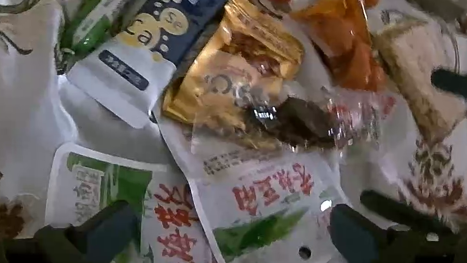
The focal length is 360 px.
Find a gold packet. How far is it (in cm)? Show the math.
Position in the image: (244, 65)
Edges: (200, 52), (271, 101)
Size in pixels = √((271 − 200)² + (101 − 52)²) = 86 px
Physical size ≈ 4.7 cm
Depth = focal length × physical size ÷ size in pixels = 360 × 4.7 ÷ 86 = 19.7 cm
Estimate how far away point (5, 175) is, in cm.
13.2
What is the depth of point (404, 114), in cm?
27.4
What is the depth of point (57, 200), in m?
0.142
